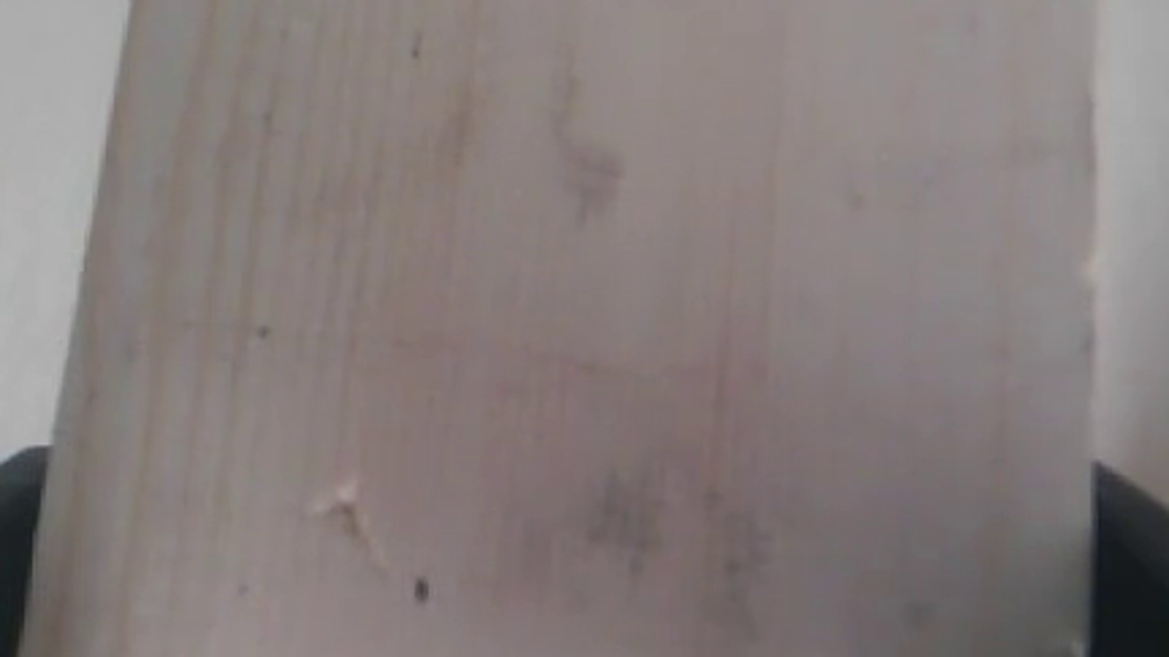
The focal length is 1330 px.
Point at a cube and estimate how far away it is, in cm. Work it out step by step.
Position in the image: (576, 256)
Edge pixels: (76, 298), (1090, 406)
Apparent size = √((1090 - 76)² + (406 - 298)²) = 1020 px
Real size ≈ 7.3 cm
Distance from the camera = focal length × real size / apparent size = 1330 × 7.3 / 1020 = 9.5 cm
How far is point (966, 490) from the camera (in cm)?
9.4
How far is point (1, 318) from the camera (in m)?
0.181
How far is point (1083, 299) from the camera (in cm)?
9.7
